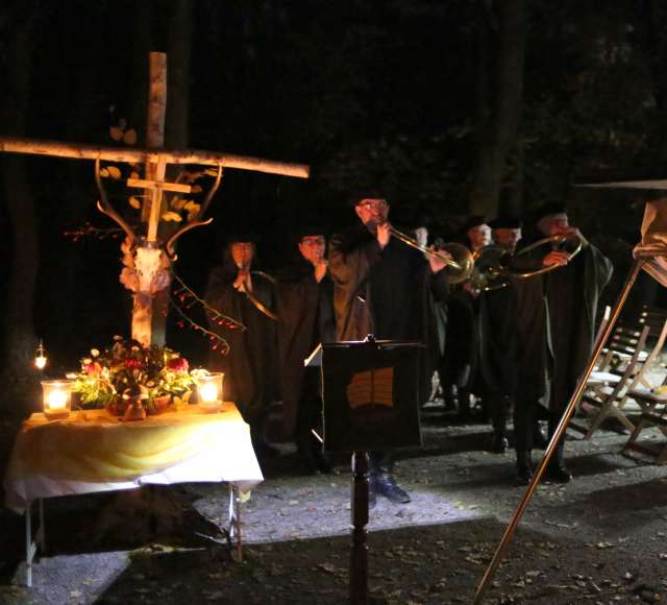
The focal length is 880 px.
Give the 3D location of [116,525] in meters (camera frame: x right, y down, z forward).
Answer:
(-1.58, 1.62, 6.42)

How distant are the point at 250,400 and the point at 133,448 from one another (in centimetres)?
284

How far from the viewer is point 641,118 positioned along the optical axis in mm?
17297

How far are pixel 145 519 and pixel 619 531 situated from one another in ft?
11.6

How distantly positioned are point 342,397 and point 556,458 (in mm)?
3999

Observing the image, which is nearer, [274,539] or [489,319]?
[274,539]

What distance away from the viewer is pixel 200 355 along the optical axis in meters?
17.3

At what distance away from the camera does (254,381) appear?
874 centimetres

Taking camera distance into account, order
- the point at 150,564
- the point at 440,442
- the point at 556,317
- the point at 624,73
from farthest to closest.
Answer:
the point at 624,73 > the point at 440,442 > the point at 556,317 > the point at 150,564

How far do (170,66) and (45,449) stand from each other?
5.65 metres

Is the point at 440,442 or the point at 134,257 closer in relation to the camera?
the point at 134,257

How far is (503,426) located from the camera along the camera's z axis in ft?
30.1

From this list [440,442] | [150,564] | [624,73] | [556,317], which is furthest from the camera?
[624,73]

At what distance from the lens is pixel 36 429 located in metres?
5.83

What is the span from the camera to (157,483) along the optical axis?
593 centimetres

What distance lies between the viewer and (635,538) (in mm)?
6449

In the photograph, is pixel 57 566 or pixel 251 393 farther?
pixel 251 393

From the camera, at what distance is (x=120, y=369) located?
626cm

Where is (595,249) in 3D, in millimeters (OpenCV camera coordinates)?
(2381, -478, 8008)

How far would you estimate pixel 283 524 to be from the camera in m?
6.83

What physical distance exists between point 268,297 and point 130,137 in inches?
110

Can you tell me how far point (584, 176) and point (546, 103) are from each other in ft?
39.1

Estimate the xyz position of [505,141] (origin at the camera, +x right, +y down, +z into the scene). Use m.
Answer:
(2.74, -2.56, 13.99)
